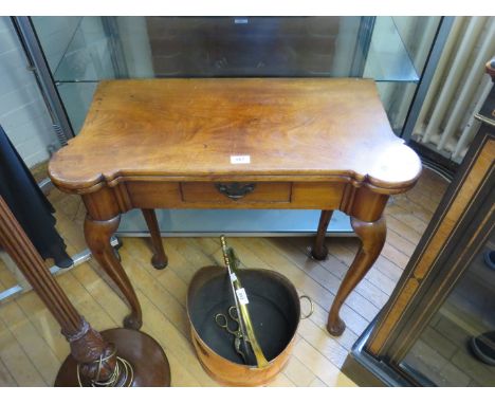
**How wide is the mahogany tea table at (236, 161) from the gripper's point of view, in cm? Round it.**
91

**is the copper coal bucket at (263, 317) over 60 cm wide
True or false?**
False.

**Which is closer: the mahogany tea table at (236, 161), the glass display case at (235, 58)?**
mahogany tea table

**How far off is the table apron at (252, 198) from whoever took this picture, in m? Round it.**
1.66

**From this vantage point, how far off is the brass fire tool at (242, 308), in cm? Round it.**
184

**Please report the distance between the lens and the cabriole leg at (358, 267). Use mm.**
1763

